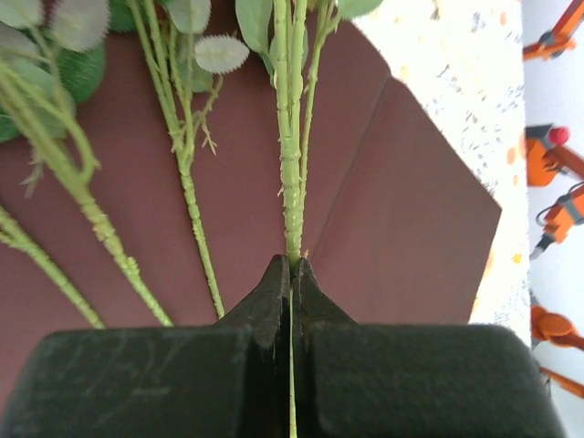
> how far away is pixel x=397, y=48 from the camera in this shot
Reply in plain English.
Looks like 312 millimeters.
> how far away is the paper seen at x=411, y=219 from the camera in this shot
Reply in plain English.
Looks like 348 millimeters.
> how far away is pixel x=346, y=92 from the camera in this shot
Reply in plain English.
Looks like 283 millimeters.
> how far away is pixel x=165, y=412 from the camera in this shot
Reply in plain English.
Looks like 29 millimeters.
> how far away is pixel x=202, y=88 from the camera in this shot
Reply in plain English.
Looks like 205 millimeters.
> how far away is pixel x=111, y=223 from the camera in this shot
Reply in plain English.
Looks like 193 millimeters.
